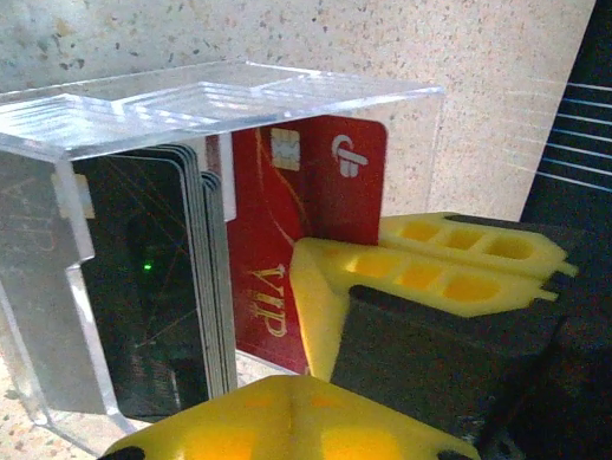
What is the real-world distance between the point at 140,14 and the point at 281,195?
68mm

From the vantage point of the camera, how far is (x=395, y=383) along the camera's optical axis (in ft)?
0.306

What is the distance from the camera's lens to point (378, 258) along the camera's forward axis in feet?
0.368

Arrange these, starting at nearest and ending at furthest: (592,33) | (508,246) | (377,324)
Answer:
1. (377,324)
2. (508,246)
3. (592,33)

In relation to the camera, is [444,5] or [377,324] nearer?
[377,324]

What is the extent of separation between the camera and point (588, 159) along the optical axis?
56.7 centimetres

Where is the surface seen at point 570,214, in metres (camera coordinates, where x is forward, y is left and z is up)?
(0.587, -0.329, 0.019)

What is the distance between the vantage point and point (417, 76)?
0.269m

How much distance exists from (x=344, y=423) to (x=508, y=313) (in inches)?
1.49

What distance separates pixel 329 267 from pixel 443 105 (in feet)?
0.766

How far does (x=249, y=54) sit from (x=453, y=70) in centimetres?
18.3

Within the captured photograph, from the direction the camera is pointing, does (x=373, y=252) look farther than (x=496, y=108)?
No

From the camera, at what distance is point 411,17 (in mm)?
244

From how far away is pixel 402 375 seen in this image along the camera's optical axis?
91 millimetres

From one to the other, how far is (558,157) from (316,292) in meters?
0.575

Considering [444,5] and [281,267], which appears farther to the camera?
[444,5]

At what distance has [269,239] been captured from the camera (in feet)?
0.445

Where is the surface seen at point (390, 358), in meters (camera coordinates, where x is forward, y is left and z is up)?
(0.092, -0.017, -0.025)

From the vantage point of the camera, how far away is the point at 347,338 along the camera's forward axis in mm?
98

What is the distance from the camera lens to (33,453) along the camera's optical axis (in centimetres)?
15.2

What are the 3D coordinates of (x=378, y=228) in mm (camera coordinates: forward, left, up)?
(115, -18, 0)

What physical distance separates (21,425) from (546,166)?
0.616 metres

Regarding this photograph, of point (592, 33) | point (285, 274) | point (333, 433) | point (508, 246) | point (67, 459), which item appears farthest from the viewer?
point (592, 33)
